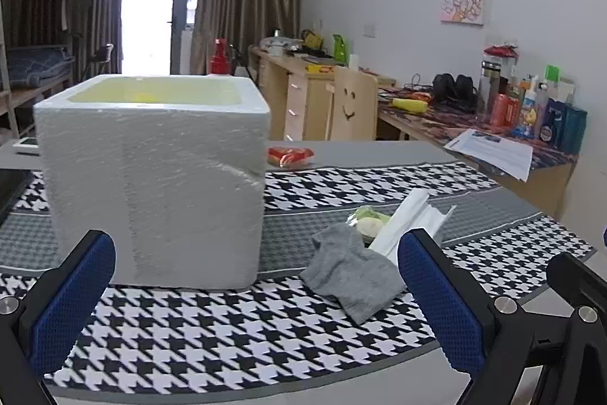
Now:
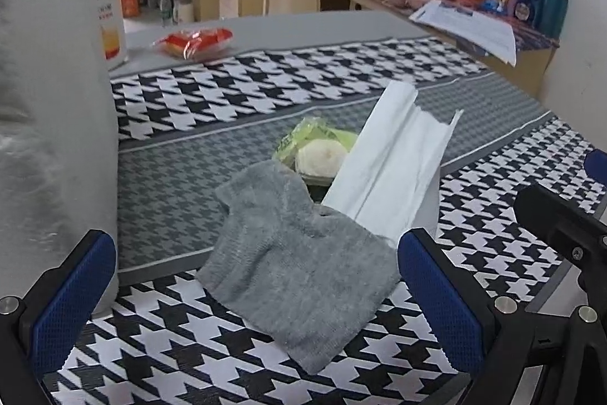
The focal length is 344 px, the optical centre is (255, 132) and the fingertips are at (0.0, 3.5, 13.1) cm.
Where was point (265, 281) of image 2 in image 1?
[337, 276]
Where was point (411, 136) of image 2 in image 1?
[423, 220]
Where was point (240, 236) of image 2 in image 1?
[326, 256]
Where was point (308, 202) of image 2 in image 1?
[362, 243]
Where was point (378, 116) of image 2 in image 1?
[403, 207]
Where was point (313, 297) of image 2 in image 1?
[361, 285]
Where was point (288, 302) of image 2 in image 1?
[349, 285]
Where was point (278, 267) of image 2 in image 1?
[344, 271]
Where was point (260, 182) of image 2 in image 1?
[337, 233]
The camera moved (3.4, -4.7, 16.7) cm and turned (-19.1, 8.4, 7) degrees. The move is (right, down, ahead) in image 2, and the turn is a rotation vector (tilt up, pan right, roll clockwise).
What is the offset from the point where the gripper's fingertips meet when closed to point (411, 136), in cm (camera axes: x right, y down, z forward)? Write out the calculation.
Match in image 1: (423, 220)
Lens distortion: too large to triangulate
Depth by eye ≈ 21.3 cm
Right of the camera ≈ 10.4 cm
Down from the camera ≈ 0.3 cm
Offset = (right, down, depth) - fingertips = (10.4, 0.3, 21.3) - (0.0, 3.5, 13.1) = (10.4, -3.2, 8.2) cm
Between the fingers? no
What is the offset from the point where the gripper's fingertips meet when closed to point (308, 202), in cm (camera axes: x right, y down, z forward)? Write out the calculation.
Match in image 1: (362, 243)
Lens distortion: too large to triangulate
Depth by eye ≈ 16.7 cm
Right of the camera = (x - centre x) * depth / focal length = (308 - 255) * 16.7 / 344 = 2.6 cm
Down from the camera = (y - centre y) * depth / focal length = (202 - 132) * 16.7 / 344 = 3.4 cm
Offset = (right, down, depth) - fingertips = (2.6, 3.4, 16.7) - (0.0, 3.5, 13.1) = (2.6, -0.1, 3.6) cm
Between the fingers? no
